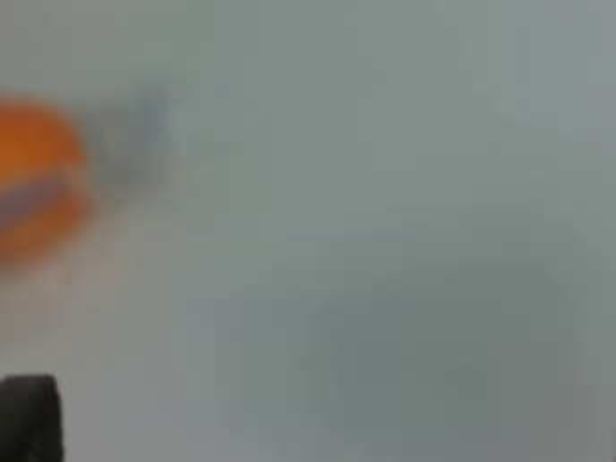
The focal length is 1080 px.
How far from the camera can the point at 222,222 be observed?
0.482 m

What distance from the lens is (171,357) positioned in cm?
44.1

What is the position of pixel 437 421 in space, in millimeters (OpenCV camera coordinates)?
(47, 70, 400)

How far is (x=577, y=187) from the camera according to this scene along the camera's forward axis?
17.98 inches

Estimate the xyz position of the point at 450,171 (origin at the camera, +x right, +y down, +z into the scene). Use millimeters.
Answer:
(63, -26, 475)

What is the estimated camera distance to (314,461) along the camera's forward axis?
15.71 inches

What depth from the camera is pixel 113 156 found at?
0.524 m

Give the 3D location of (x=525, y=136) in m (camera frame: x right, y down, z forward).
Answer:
(0.097, -0.042, 0.480)

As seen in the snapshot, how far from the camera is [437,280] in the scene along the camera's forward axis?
1.442ft

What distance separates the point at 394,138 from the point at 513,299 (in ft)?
0.344

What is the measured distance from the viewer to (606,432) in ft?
1.264

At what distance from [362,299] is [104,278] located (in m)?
0.118

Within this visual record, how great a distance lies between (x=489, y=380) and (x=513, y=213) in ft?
0.264

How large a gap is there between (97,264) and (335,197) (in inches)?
4.35

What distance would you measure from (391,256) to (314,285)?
0.034 meters

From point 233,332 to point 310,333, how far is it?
0.107 ft

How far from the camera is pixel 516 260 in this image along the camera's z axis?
0.438 meters

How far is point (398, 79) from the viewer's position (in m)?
0.519
